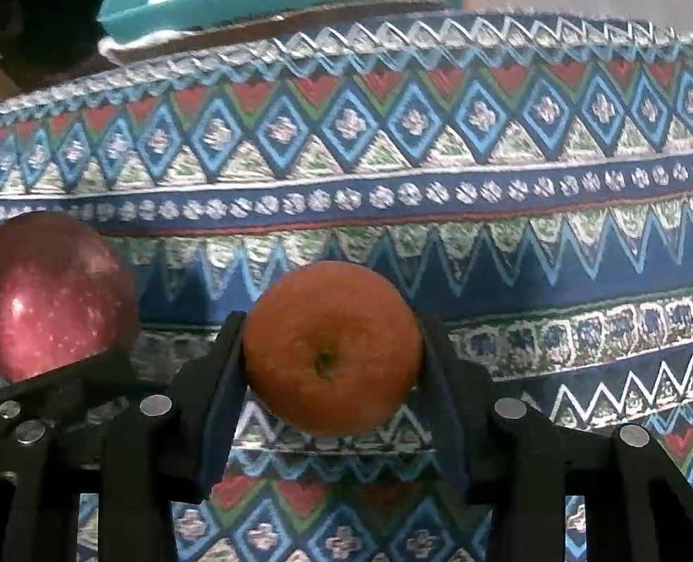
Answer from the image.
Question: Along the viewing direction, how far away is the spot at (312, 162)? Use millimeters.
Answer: 219 millimeters

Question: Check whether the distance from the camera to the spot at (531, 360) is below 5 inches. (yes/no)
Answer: no

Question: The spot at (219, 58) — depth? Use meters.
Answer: 0.227 meters

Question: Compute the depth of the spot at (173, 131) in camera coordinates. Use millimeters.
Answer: 221 millimeters

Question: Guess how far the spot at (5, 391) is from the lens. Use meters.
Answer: 0.095 meters

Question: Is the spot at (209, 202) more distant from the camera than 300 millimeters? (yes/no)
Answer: no

